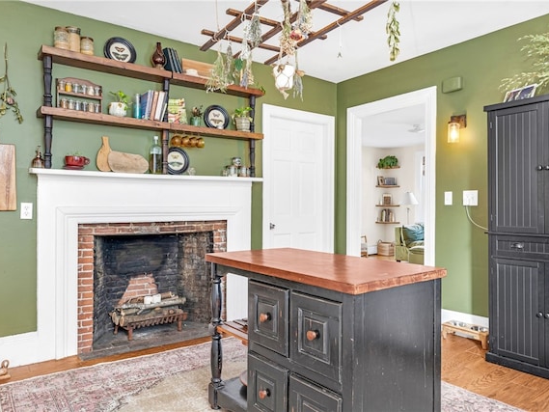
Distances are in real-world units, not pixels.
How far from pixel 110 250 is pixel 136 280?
382mm

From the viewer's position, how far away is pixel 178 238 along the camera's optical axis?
393cm

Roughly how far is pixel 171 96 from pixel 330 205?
2236 millimetres

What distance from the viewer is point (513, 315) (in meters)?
2.86

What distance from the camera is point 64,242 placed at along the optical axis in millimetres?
3114

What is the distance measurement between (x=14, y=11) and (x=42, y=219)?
1554 millimetres

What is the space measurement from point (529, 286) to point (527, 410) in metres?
0.85

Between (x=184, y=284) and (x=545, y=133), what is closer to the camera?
(x=545, y=133)

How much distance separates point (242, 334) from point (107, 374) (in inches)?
50.2

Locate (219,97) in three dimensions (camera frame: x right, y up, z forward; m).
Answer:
(-0.54, 1.07, 3.99)

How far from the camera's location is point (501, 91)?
134 inches

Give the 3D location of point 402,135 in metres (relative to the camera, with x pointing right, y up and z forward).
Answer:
(2.58, 1.42, 8.05)

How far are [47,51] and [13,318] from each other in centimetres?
197

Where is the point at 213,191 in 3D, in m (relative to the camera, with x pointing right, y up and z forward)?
(-0.57, 0.14, 3.81)

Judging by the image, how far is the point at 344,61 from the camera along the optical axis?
13.8ft

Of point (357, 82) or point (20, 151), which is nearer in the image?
point (20, 151)

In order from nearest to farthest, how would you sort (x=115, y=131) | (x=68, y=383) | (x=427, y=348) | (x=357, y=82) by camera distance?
1. (x=427, y=348)
2. (x=68, y=383)
3. (x=115, y=131)
4. (x=357, y=82)

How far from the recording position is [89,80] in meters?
3.30

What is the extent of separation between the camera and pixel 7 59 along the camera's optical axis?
9.77 ft

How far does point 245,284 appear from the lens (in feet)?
13.3

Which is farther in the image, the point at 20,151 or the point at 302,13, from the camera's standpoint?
the point at 20,151

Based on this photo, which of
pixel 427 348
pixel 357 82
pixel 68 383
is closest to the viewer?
pixel 427 348

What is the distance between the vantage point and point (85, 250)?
322 cm
